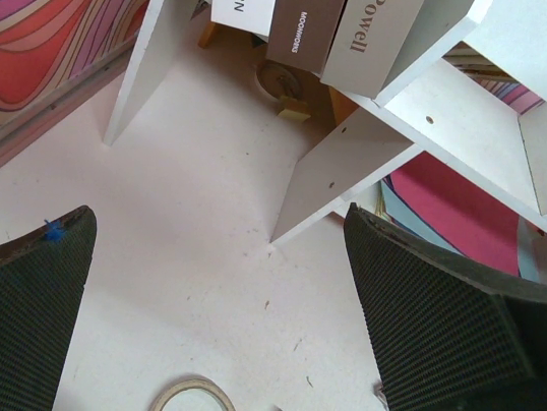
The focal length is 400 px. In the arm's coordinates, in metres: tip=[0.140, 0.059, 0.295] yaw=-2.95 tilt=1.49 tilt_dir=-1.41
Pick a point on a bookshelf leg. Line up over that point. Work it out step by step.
Bookshelf leg: pixel (364, 149)
Going straight down, the gripper lands at: (89, 349)
Offset right in the image ≈ 0.218 m
Offset up in the image ≈ 0.182 m
Image right, in the arm's axes = (cos(yaw), sin(yaw)) = (cos(-2.95), sin(-2.95)) = (-0.982, -0.190)
Image up, in the arm's axes = (-sin(yaw), cos(yaw)) = (0.190, -0.982)
Move = offset right · image right + offset up · image up = 0.218 · (-0.982, -0.190) + 0.182 · (0.190, -0.982) = (-0.179, -0.220) m
New position = tip + move = (0.140, 0.059) + (-0.179, -0.220) = (-0.039, -0.161) m
Length of the move = √((-0.179)² + (-0.220)²) = 0.284 m
Lined up already (within 0.02 m)? 0.284 ≥ 0.02, so no
